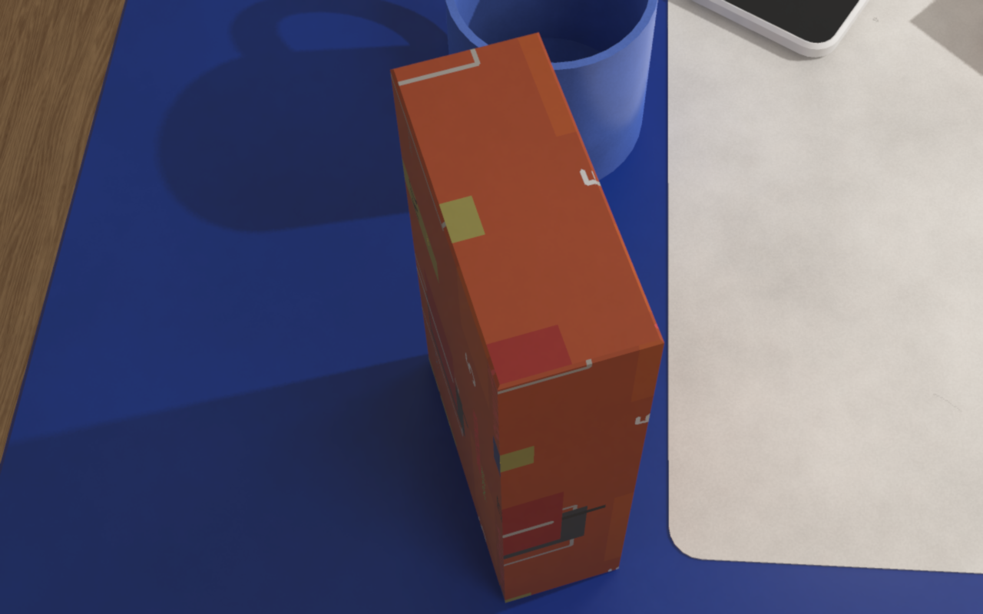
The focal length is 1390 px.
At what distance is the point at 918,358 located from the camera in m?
0.499

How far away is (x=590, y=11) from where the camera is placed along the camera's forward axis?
1.789 ft

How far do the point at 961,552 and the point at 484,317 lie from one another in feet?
0.755

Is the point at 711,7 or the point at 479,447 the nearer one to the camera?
the point at 479,447

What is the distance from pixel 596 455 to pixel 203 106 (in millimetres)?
268

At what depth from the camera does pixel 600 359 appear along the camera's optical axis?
0.314 metres

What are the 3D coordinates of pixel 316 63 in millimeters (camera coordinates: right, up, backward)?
(-71, 99, -567)

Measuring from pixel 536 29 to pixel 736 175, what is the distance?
10.1 cm

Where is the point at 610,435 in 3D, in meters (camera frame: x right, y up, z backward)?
(0.031, -0.033, -0.356)

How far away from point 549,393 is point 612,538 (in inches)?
4.96

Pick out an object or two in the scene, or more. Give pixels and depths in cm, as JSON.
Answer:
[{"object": "box", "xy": [527, 310], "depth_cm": 31.9}]

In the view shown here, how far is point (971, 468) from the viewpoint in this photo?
479mm

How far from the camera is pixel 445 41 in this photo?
0.572 meters

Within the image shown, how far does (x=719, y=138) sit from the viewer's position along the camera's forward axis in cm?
54.5

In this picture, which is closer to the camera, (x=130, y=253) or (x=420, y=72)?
(x=420, y=72)

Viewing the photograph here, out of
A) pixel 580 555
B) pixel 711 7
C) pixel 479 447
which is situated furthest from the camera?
pixel 711 7

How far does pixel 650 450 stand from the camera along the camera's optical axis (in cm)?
48.5

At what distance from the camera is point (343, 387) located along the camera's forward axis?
1.636ft
